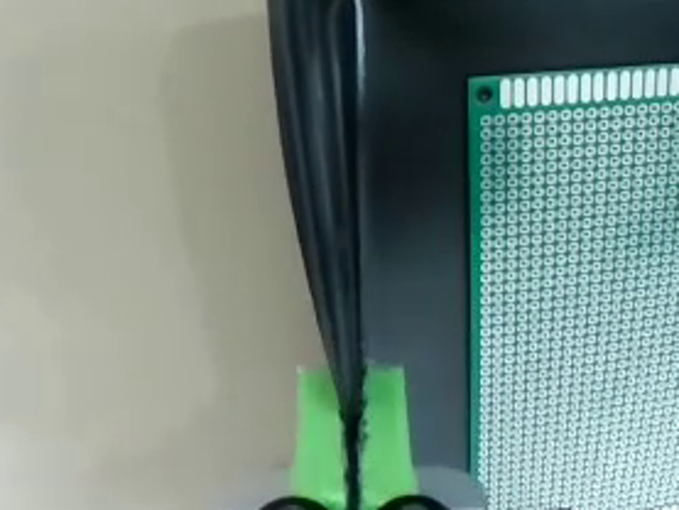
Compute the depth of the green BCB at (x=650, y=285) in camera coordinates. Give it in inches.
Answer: 7
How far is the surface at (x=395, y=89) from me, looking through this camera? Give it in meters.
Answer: 0.15
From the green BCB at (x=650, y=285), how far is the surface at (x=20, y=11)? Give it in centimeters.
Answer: 13
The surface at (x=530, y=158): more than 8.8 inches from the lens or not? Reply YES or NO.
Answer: NO
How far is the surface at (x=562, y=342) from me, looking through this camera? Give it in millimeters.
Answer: 182
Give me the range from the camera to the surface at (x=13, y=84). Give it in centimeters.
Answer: 15
